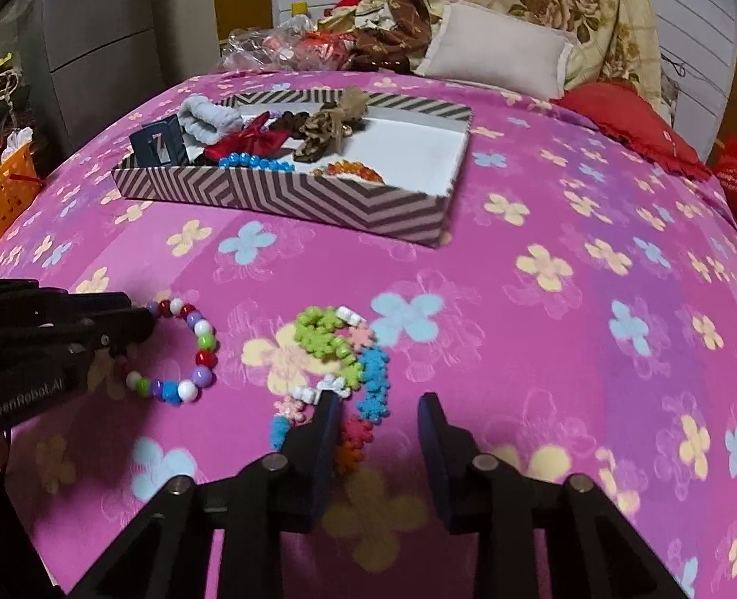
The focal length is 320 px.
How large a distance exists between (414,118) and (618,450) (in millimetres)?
369

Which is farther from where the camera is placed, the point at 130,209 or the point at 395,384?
the point at 130,209

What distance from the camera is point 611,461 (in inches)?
4.04

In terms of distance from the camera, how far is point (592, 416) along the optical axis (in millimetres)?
119

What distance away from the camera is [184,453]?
111 mm

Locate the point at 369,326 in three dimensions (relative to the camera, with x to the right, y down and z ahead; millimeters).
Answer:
(0, 13, 155)

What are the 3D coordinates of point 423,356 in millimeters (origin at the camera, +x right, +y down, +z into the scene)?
(25, 26, 144)

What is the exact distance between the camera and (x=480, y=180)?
25.4 centimetres

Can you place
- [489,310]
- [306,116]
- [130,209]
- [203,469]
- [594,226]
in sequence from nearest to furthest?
[203,469]
[489,310]
[594,226]
[130,209]
[306,116]

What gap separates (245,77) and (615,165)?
0.87 metres

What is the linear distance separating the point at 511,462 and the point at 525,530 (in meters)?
0.07

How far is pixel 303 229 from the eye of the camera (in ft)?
0.67

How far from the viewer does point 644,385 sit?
0.414 ft

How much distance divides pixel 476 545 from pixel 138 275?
0.25 meters

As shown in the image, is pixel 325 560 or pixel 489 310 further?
pixel 489 310

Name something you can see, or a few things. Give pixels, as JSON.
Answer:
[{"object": "flower-bead bracelet", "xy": [345, 369]}]

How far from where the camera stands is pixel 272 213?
0.22 metres

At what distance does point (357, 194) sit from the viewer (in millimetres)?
179
